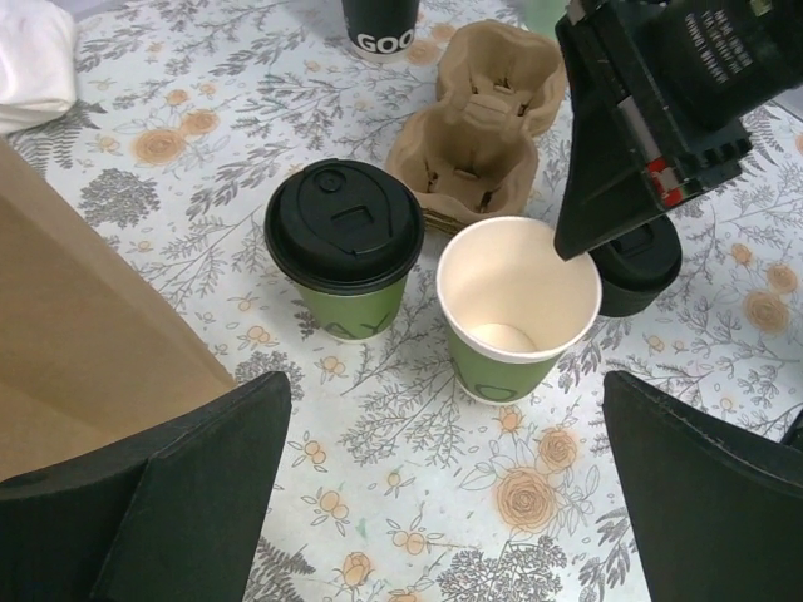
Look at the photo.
Depth-wise, the takeout coffee cup at (518, 295) or the black lid at (345, 222): which comes first? Answer in JSON.
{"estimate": "black lid"}
Tell me how wide the black lid at (345, 222) is. Measure in centimeters. Answer in JSON.
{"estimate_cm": 8.7}
